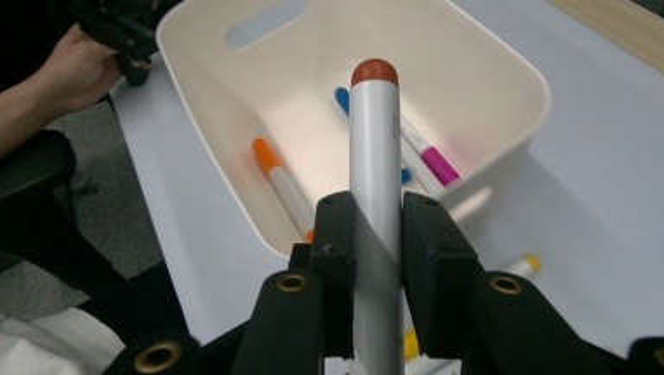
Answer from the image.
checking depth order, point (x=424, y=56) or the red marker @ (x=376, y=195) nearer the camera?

The red marker @ (x=376, y=195) is in front.

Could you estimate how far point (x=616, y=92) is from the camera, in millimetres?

Looks like 356 millimetres.

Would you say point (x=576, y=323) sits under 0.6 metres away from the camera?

yes

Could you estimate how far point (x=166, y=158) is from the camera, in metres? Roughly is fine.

Roughly 0.43 metres.

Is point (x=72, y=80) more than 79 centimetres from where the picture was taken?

no

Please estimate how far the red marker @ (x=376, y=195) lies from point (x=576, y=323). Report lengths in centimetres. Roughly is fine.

approx 26 centimetres

